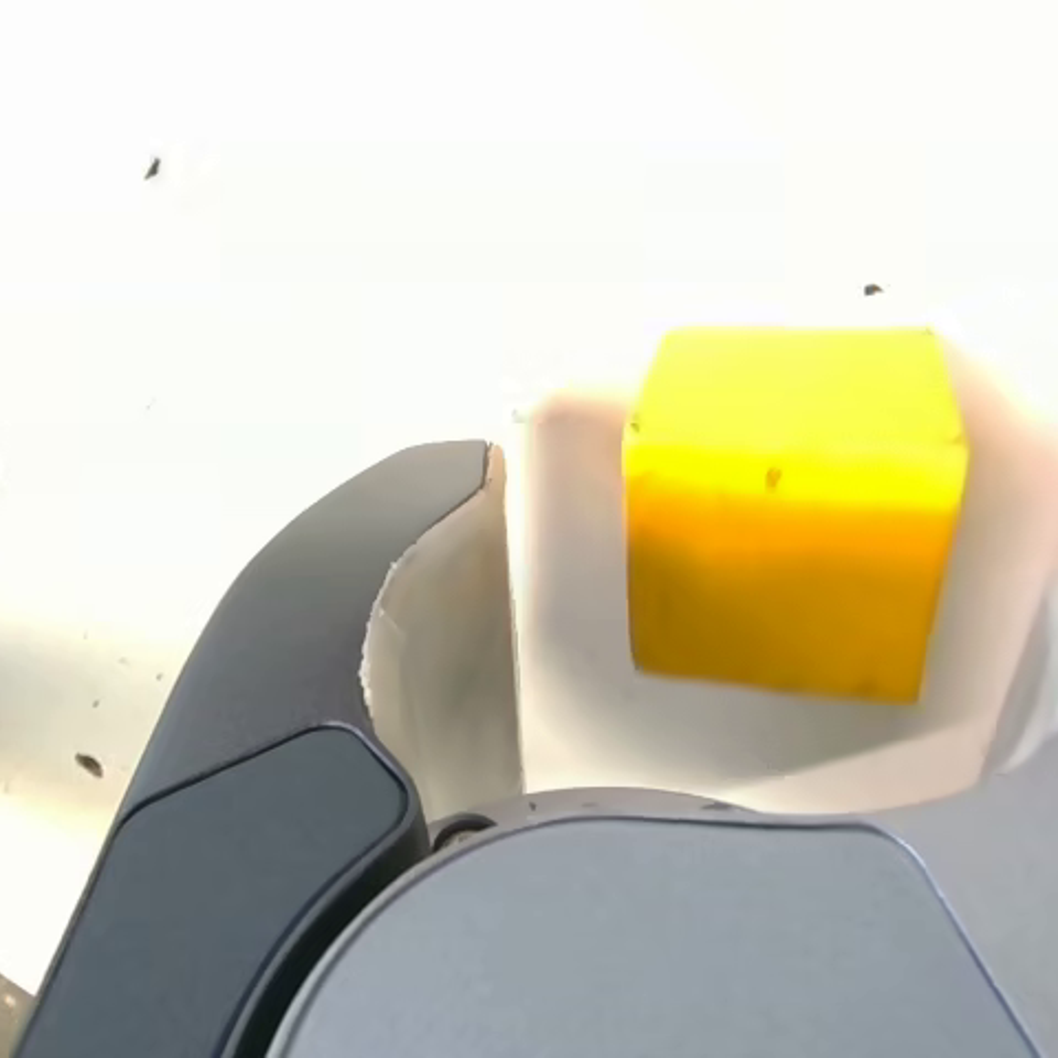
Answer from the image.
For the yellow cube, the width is 3.8 cm.
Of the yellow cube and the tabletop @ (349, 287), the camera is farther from the tabletop.
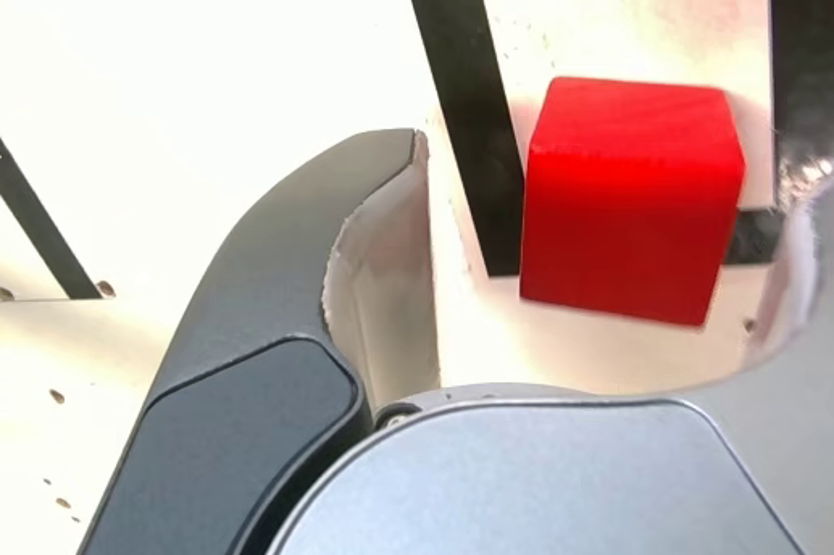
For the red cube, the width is 3.9 cm.
